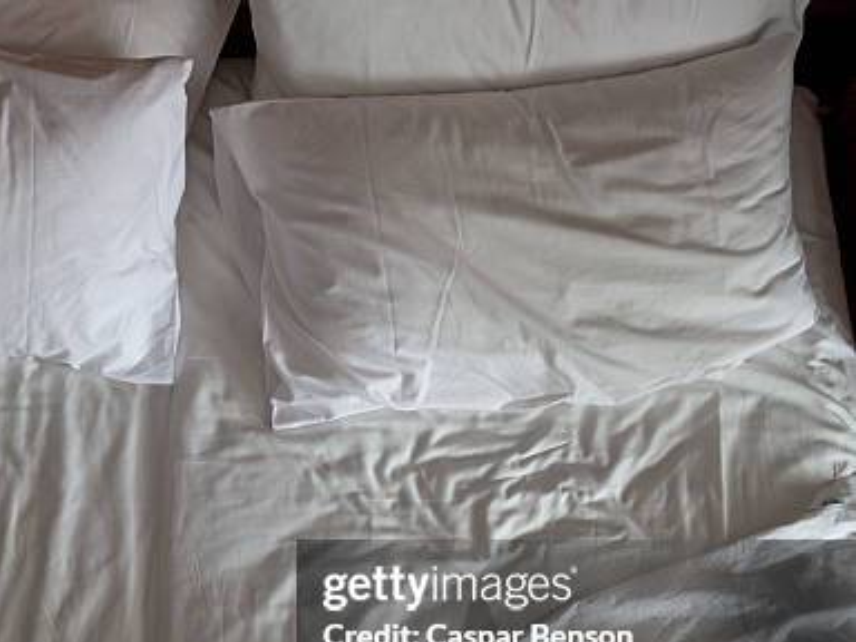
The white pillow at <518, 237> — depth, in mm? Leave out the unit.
2364
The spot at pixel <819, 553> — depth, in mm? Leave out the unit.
2410
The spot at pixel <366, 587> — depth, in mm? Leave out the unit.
2389
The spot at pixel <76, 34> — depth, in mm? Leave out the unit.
2442
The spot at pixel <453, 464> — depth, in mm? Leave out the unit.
2450
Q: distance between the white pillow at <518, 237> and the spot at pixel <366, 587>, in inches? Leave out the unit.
18.1
